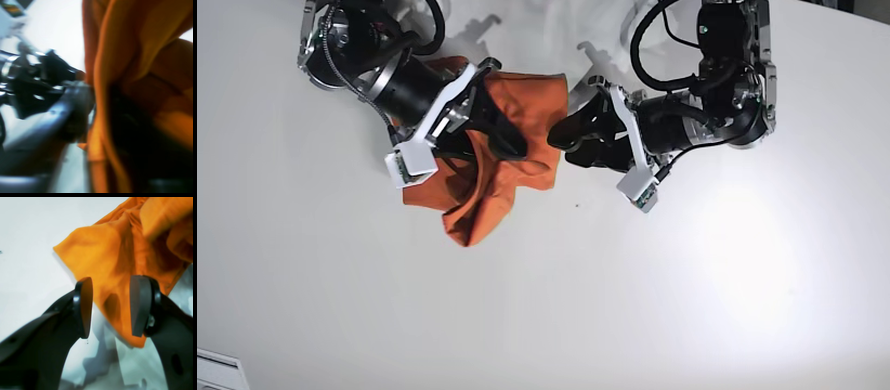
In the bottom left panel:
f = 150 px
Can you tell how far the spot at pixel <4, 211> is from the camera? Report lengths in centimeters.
Around 15 centimeters
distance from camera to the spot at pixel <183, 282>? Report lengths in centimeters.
Around 22 centimeters
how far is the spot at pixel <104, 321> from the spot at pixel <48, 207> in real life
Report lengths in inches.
Around 6 inches
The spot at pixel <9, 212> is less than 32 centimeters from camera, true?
Yes
